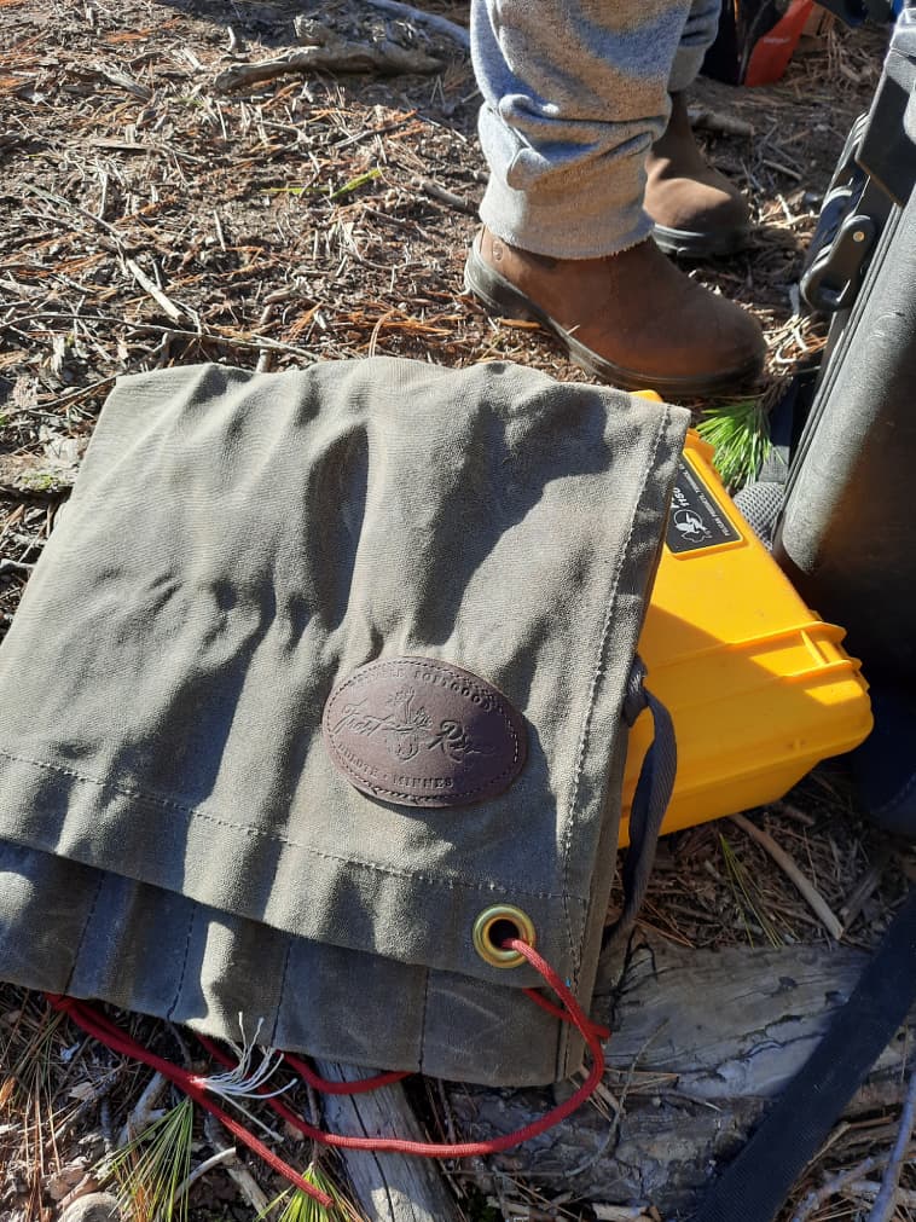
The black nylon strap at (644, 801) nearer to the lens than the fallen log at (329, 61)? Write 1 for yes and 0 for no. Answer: 1
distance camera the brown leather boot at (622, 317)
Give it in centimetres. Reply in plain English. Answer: It's roughly 130.3 cm from the lens.
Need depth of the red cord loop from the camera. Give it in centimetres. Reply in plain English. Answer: Close to 88.5 cm.
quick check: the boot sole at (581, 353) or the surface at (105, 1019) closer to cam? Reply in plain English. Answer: Pretty sure it's the surface at (105, 1019).
